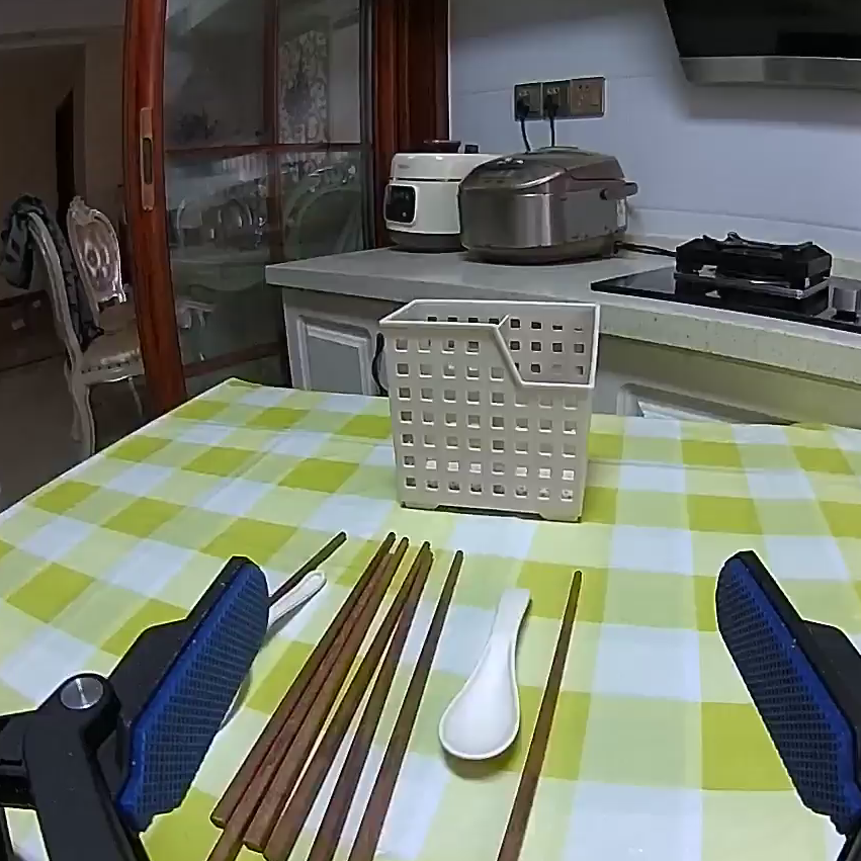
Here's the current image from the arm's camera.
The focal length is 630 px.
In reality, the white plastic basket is 14.3 centimeters wide.
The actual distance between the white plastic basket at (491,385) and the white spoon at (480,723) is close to 23.3 centimeters.
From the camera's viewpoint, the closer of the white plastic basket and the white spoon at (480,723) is the white spoon.
